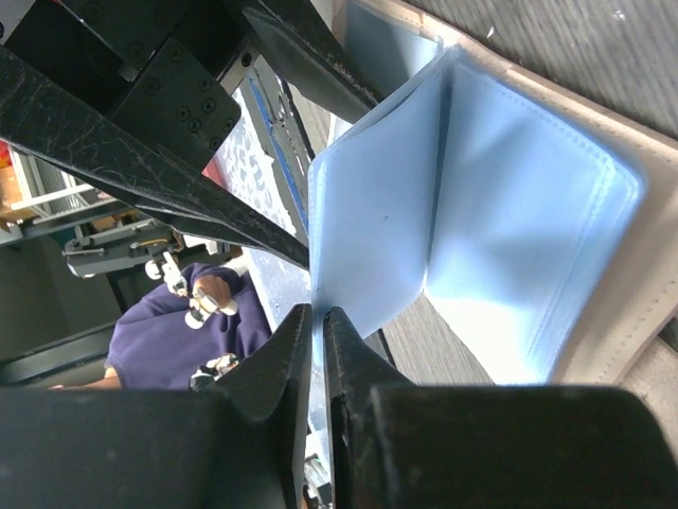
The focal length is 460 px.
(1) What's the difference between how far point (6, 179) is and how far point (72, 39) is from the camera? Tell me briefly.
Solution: 327.2 centimeters farther.
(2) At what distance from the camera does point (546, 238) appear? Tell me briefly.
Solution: Close to 11.7 centimeters.
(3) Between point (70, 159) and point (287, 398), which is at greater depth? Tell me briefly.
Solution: Point (70, 159) is further.
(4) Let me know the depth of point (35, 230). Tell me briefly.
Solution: Roughly 351.2 centimeters.
